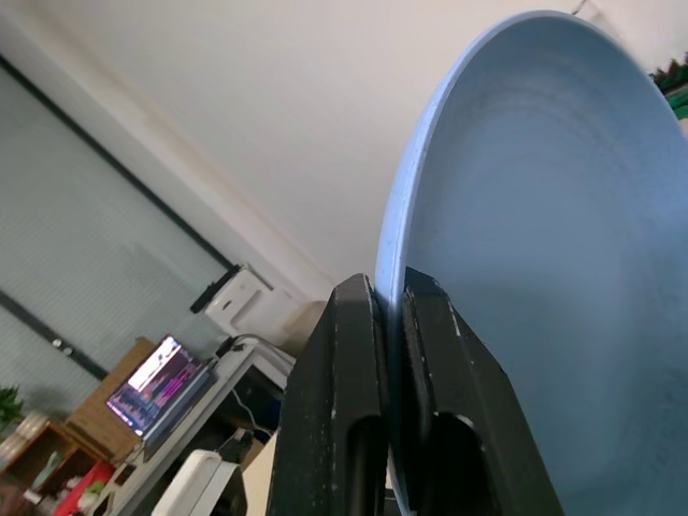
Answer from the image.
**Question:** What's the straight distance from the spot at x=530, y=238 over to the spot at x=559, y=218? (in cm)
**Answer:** 1.9

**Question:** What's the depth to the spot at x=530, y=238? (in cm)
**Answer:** 14.7

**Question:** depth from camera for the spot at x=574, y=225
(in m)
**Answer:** 0.160

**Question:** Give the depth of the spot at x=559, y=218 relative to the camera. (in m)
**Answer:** 0.156

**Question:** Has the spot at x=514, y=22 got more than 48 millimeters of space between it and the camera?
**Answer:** yep

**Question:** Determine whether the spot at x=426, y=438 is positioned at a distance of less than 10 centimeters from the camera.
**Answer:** yep

